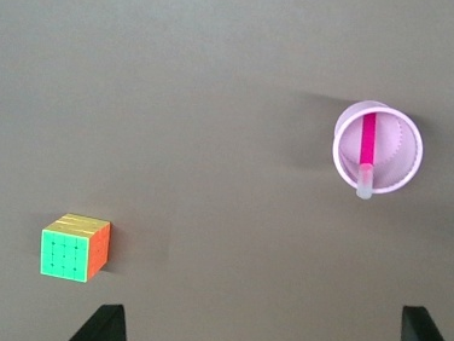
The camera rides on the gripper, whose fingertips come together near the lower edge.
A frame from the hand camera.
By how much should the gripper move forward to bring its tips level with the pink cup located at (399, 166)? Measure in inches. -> Counting only the direction the gripper points, the pink cup located at (399, 166) is ahead of the jaw tips by 14.2 in.
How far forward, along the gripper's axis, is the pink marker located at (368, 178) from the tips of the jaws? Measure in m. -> For the fingertips to be even with the pink marker located at (368, 178), the arm must advance 0.323 m.
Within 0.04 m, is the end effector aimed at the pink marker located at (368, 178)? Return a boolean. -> False
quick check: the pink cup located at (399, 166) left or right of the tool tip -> Relative to the end effector, the pink cup located at (399, 166) falls on the right.
